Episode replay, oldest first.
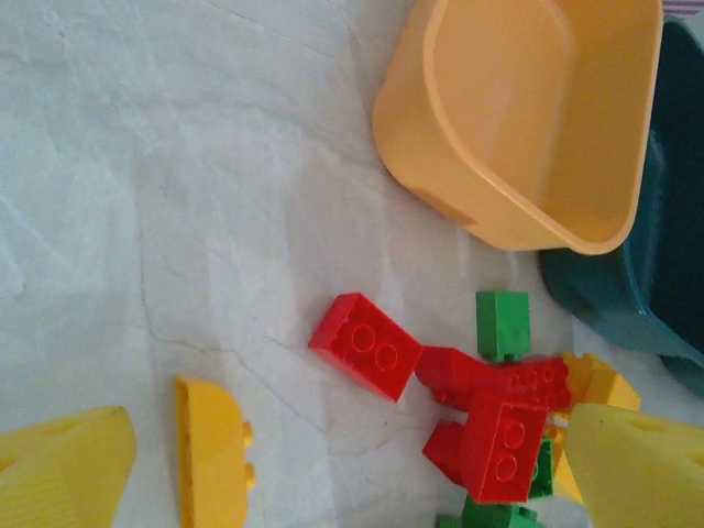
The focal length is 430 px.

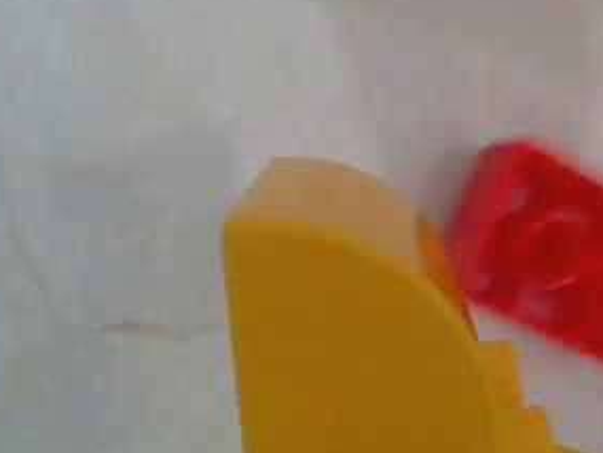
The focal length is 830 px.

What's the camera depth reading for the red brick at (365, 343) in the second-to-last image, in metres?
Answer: 0.204 metres
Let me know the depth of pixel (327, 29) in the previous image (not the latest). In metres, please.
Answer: 0.237 metres
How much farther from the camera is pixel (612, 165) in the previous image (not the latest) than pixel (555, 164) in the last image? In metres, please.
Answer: 0.121 metres
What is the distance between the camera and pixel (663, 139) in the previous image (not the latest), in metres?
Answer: 0.402 metres
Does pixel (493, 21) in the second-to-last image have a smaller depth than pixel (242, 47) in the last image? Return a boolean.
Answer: false
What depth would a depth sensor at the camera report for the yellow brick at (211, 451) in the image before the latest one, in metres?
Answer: 0.155 metres
